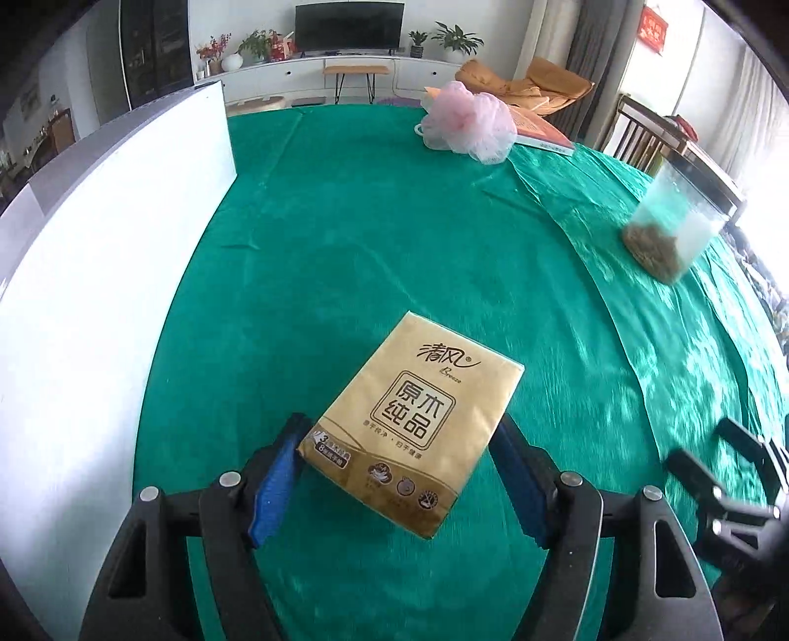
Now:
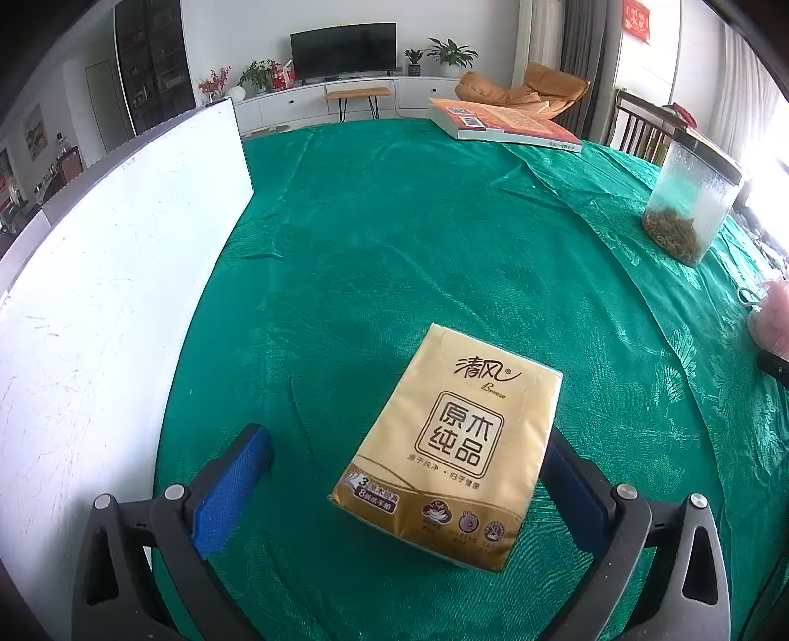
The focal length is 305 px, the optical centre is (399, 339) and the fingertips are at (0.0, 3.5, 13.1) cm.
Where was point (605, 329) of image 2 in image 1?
[565, 344]
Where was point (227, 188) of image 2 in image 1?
[208, 174]
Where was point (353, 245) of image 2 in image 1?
[328, 240]
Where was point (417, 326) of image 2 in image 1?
[381, 328]
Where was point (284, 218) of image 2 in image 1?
[263, 206]
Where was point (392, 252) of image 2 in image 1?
[364, 252]
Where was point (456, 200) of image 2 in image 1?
[434, 199]
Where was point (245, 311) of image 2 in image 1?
[220, 303]
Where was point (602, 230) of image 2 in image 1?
[579, 241]
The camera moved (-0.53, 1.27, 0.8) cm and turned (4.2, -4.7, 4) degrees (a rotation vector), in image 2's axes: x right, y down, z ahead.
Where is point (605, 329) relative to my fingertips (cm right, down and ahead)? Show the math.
Match in image 1: (565, 344)
Lens distortion: large, but it mostly cancels out here
Corrected for the turn = (565, 344) rotated by (-4.2, 4.7, -4) degrees = (600, 354)
Disparity in y = 354 − 329 = 25 px
Pixels from centre = 354 − 339 = 15 px
Depth = (focal length × move down − pixels from centre × move ahead) ÷ disparity = (305 × 1.27 − 15 × 0.8) ÷ 25 = (387.35 − 12) ÷ 25 = 375.35 ÷ 25 = 15.0 cm
Right of the camera ≈ 12.2 cm
Down from the camera ≈ -0.6 cm
From the fingertips = (right, down, depth) − fingertips = (12.2, -0.6, 15.0) − (0.0, 3.5, 13.1) = (12.2, -4.1, 1.9) cm
Would the fingertips close on that exact spot? no
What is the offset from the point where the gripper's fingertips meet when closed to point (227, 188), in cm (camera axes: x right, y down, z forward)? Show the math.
Match in image 1: (208, 174)
Lens distortion: too large to triangulate
Estimated depth ≈ 18.4 cm
Right of the camera ≈ -13.1 cm
Down from the camera ≈ -11.5 cm
From the fingertips = (right, down, depth) − fingertips = (-13.1, -11.5, 18.4) − (0.0, 3.5, 13.1) = (-13.1, -15.0, 5.3) cm
Would the fingertips close on that exact spot? no
